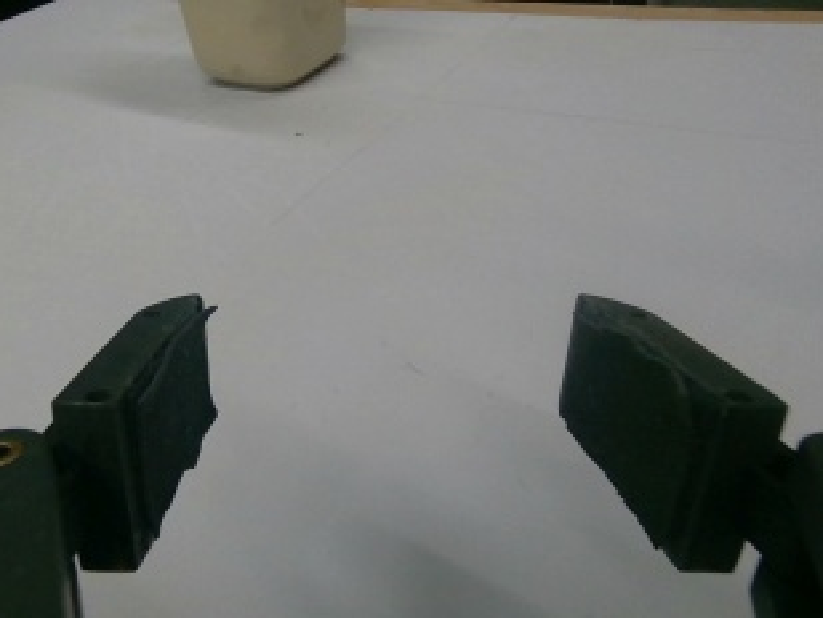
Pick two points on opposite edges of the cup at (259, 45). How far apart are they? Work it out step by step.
Actual span ≈ 9.3 cm
Edges: (193, 45), (344, 45)
Span in pixels = 344 - 193 = 151 px
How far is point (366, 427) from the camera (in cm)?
15.8
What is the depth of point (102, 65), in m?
0.437
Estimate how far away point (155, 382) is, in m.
0.075
